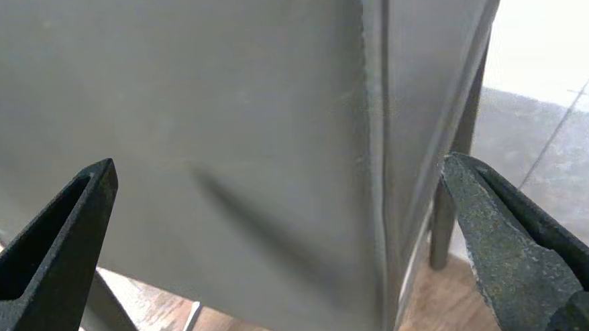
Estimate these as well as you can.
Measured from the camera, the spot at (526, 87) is 119.8 cm away.
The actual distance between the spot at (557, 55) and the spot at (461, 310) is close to 85.2 cm.
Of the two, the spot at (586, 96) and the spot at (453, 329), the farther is the spot at (586, 96).
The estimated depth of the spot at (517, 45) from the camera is 133.2 cm.
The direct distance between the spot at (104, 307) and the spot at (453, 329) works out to 58.5 cm.
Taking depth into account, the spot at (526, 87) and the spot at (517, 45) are 20.2 cm apart.
